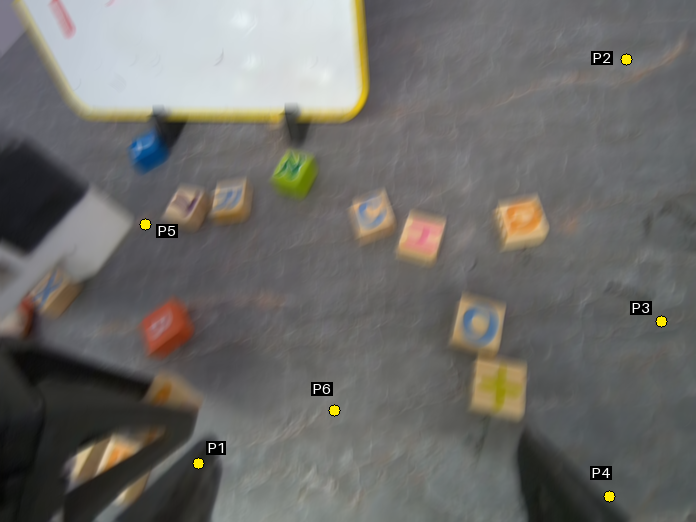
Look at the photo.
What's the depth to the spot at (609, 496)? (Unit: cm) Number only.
18.7
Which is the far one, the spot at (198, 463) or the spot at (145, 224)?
spot at (145, 224)
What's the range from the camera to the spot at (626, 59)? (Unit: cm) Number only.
31.1
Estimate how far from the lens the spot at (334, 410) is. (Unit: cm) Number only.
23.8
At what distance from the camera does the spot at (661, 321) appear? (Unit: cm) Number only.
21.7
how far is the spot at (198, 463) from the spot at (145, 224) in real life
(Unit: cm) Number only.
31.1
